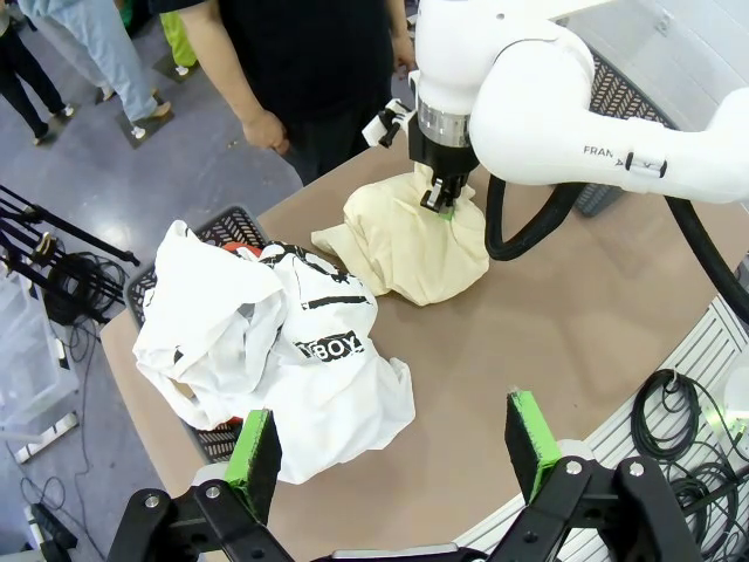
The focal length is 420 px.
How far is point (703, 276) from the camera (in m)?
0.597
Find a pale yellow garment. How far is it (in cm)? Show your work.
Position in the image: (396, 245)
Edges: (363, 186), (465, 288)
Apparent size = sqrt((465 - 363)^2 + (288 - 186)^2) = 144 px
Actual size ≈ 21.3 cm
Distance = focal length * actual size / apparent size = 420 * 21.3 / 144 = 62.1 cm
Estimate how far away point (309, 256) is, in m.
0.466
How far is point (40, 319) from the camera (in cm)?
147.0
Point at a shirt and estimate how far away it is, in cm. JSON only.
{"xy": [313, 57], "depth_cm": 71.0}
